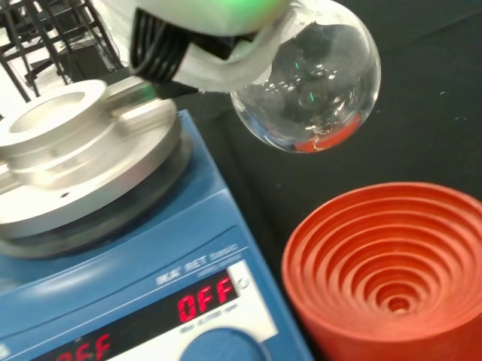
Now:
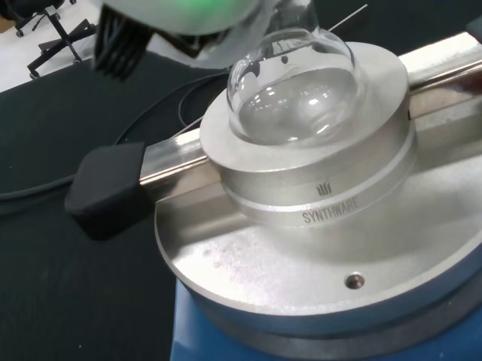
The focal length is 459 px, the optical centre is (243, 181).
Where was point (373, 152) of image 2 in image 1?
[82, 128]
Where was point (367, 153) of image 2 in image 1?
[77, 129]
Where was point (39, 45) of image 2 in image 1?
out of view
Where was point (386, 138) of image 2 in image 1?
[89, 121]
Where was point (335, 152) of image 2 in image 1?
[55, 128]
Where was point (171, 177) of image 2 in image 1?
out of view
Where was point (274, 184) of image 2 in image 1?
[25, 152]
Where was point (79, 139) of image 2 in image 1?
out of view
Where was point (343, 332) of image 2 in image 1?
[63, 226]
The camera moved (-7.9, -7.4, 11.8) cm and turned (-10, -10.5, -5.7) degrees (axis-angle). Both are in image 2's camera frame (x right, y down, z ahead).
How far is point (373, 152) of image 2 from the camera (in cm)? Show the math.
In image 1: (82, 128)
Lens distortion: small
Corrected for the turn = (82, 128) rotated by (10, 10.5, 5.7) degrees = (177, 37)
Disparity in x = 177 − 373 = -196 px
Pixels from centre = 177 − 243 = -66 px
Depth = (focal length × move right − pixels from centre × move ahead) / disparity = (459 × (-7.9) − (-66) × 11.8) / (-196) = (-3626.1 − (-778.8)) / (-196) = -2847.3 / (-196) = 14.5 cm
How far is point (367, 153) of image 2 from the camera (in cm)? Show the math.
In image 1: (77, 129)
Lens distortion: small
Corrected for the turn = (77, 129) rotated by (10, 10.5, 5.7) degrees = (173, 38)
Disparity in x = 173 − 367 = -194 px
Pixels from centre = 173 − 243 = -70 px
Depth = (focal length × move right − pixels from centre × move ahead) / disparity = (459 × (-7.9) − (-70) × 11.8) / (-194) = (-3626.1 − (-826)) / (-194) = -2800.1 / (-194) = 14.4 cm
